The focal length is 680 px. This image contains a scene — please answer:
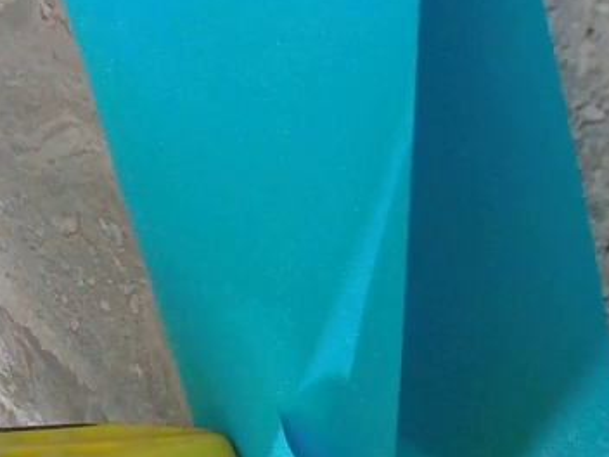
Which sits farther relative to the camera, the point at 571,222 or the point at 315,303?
the point at 315,303

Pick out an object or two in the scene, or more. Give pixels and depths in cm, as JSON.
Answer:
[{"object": "paper", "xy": [284, 137], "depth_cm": 10.6}]

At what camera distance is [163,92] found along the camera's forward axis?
12.7 centimetres

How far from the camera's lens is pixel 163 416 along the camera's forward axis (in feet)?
0.534

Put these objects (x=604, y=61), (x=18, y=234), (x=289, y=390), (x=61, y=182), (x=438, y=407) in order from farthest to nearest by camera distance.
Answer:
(x=18, y=234)
(x=61, y=182)
(x=289, y=390)
(x=438, y=407)
(x=604, y=61)

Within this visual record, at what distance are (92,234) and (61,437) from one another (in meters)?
0.049

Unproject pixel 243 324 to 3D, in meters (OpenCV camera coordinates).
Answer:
(-0.012, 0.018, 0.128)

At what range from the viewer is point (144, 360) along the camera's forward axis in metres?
0.163

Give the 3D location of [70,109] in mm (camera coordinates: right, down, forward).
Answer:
(-55, -28, 161)

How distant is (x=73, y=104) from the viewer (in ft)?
0.520

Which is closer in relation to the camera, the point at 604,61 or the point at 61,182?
the point at 604,61

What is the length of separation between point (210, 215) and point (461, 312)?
56mm

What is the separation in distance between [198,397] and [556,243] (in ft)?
0.312

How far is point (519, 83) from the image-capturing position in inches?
2.99

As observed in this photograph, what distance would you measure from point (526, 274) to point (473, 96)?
22 millimetres

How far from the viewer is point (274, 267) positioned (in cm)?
11.7

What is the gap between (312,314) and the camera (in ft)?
0.371

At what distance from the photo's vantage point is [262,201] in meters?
0.115
